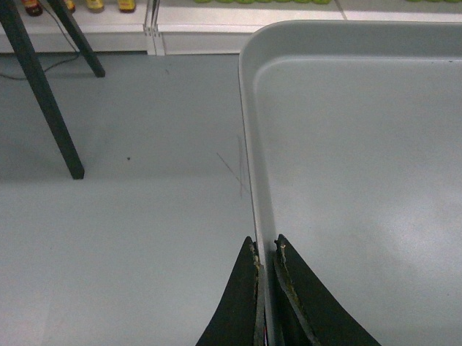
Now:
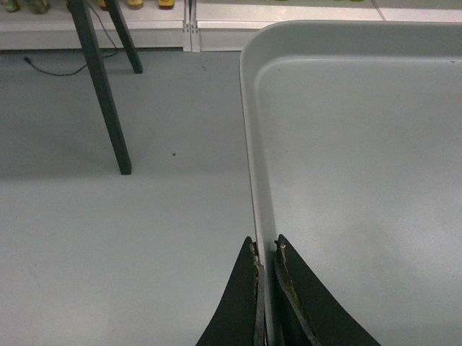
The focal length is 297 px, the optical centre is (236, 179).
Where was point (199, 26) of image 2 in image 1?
[160, 30]
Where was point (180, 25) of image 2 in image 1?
[141, 29]
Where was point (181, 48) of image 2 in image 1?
[145, 52]
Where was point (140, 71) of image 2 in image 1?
[102, 75]
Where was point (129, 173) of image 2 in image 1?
[81, 177]
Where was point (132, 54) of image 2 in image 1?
[90, 58]
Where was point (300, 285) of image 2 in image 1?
on the gripper
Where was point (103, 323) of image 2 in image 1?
[38, 333]
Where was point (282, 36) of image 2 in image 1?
moved
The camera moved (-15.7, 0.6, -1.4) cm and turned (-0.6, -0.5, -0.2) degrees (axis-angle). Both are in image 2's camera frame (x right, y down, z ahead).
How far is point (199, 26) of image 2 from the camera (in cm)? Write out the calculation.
Same point in image 1: (160, 30)
Lens distortion: small
Corrected for the turn = (160, 30) rotated by (0.6, 0.5, 0.2) degrees = (163, 26)
Shift in x = 163 − 199 = -36 px
Pixels from centre = 163 − 236 = -73 px
Depth = (focal length × move right − pixels from centre × move ahead) / shift = (297 × (-15.7) − (-73) × (-1.4)) / (-36) = (-4662.9 − 102.2) / (-36) = -4765.1 / (-36) = 132.4 cm
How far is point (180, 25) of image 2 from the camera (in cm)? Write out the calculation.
Same point in image 1: (141, 29)
Lens distortion: small
Corrected for the turn = (141, 29) rotated by (0.6, 0.5, 0.2) degrees = (144, 25)
Shift in x = 144 − 180 = -36 px
Pixels from centre = 144 − 236 = -92 px
Depth = (focal length × move right − pixels from centre × move ahead) / shift = (297 × (-15.7) − (-92) × (-1.4)) / (-36) = (-4662.9 − 128.8) / (-36) = -4791.7 / (-36) = 133.1 cm
